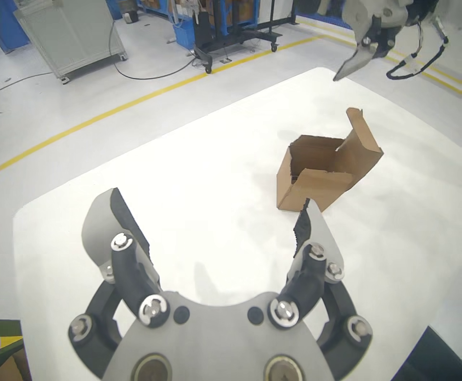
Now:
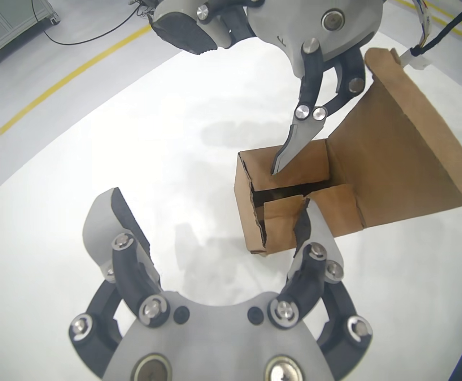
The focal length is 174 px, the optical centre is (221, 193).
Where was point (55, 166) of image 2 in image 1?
[165, 149]
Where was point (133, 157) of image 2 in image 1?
[215, 150]
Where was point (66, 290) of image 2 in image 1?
[170, 214]
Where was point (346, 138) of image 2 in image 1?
[343, 142]
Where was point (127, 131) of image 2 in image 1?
[212, 137]
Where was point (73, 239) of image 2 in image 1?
[177, 188]
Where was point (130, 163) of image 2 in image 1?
[214, 153]
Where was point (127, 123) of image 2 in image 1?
[212, 132]
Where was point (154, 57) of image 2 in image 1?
[202, 99]
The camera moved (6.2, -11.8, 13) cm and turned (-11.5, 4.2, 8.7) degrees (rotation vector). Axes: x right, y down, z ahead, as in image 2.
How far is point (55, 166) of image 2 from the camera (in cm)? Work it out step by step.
Match in image 1: (165, 149)
Lens distortion: too large to triangulate
Estimated depth ≈ 23.6 cm
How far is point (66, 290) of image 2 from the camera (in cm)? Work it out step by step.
Match in image 1: (170, 214)
Lens distortion: too large to triangulate
Estimated depth ≈ 18.4 cm
